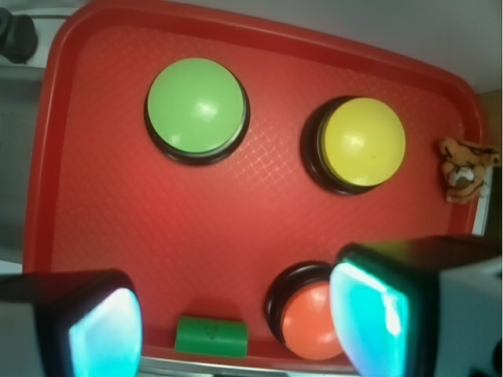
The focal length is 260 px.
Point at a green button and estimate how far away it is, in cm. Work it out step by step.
Pixel: (196, 104)
Endpoints: (152, 83), (241, 128)
Apparent span = sqrt((241 - 152)^2 + (128 - 83)^2) = 100 px
Actual span: about 7.3 cm
Depth = focal length * actual span / apparent span = 260 * 7.3 / 100 = 19.0 cm
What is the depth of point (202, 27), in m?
0.213
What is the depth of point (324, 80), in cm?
23.1
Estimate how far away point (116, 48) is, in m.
0.214
